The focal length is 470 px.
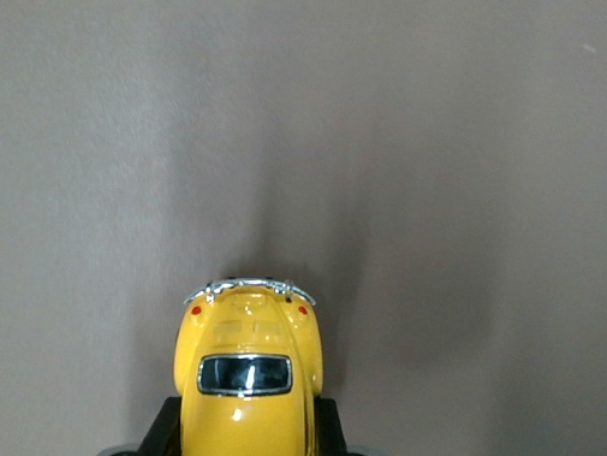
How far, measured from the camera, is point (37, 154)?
0.17m

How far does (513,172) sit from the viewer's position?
0.19 m

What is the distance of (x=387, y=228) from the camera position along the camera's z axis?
18.5 cm

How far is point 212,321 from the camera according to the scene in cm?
13.9

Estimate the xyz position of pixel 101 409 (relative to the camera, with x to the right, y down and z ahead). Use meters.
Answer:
(-0.080, 0.072, 0.176)

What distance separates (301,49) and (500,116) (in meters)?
0.08

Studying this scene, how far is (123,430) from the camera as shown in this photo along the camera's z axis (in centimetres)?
17.7

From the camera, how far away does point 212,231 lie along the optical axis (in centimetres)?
17.8

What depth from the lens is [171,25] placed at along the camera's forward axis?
172 mm

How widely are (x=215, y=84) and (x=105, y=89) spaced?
0.04 m

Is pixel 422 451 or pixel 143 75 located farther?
pixel 422 451

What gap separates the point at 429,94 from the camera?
184 mm

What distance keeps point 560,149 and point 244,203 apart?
12.8 centimetres

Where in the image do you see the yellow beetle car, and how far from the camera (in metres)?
(247,428), 0.126 metres

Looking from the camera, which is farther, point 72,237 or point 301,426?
point 72,237

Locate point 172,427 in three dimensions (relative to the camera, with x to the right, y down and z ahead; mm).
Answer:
(-39, 60, 135)

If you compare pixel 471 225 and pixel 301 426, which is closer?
pixel 301 426

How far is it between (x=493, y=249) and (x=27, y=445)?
20.1cm
